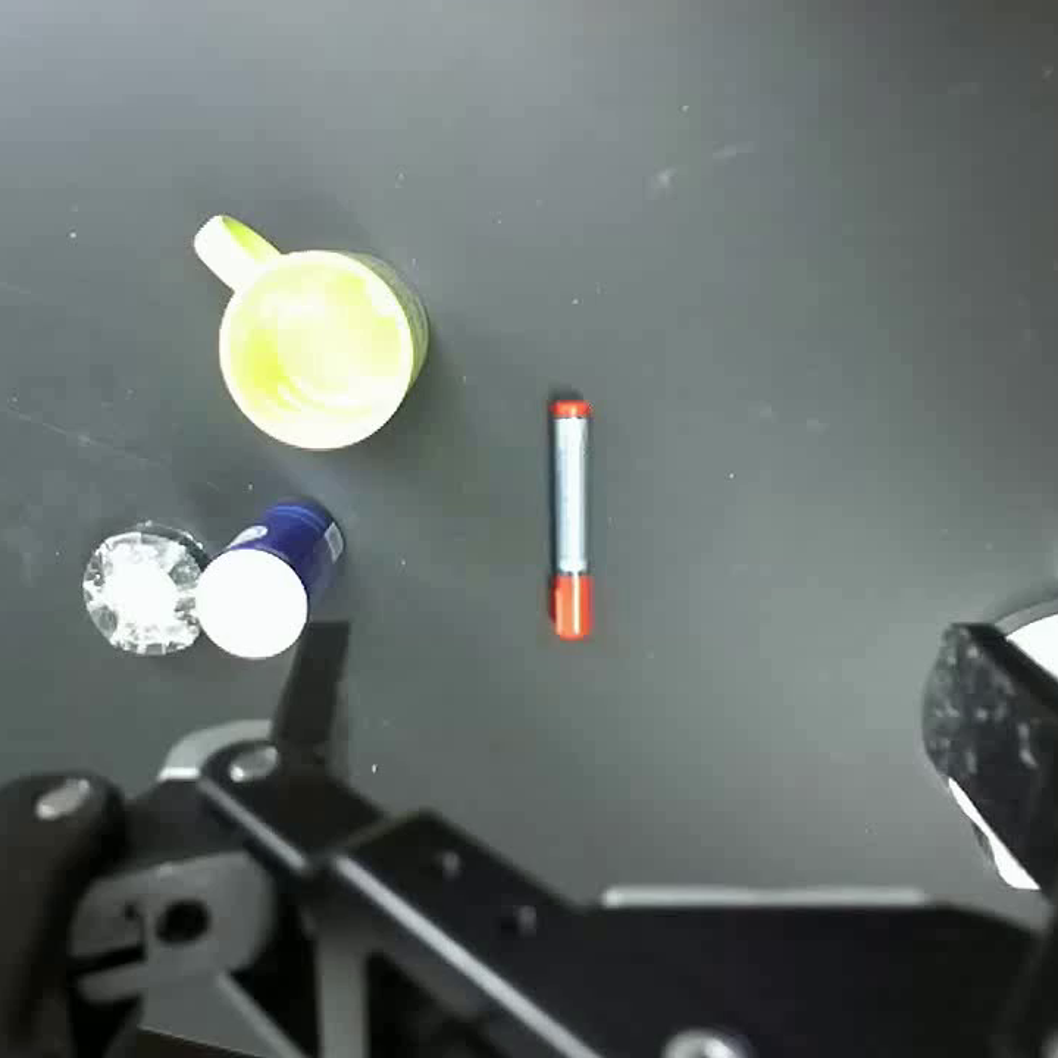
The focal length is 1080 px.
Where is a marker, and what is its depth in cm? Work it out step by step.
Location: (569, 409)
Edge pixels: (571, 400), (571, 639)
Apparent size = 639 - 400 = 239 px
Real size: about 13.2 cm
Distance = focal length * real size / apparent size = 1080 * 13.2 / 239 = 59.6 cm
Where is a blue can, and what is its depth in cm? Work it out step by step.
Location: (269, 575)
Edge pixels: (225, 551), (315, 601)
Apparent size = sqrt((315 - 225)^2 + (601 - 551)^2) = 103 px
Real size: about 4.7 cm
Distance = focal length * real size / apparent size = 1080 * 4.7 / 103 = 49.3 cm
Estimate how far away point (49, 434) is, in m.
0.595
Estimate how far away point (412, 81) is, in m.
0.535
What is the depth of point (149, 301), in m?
0.571
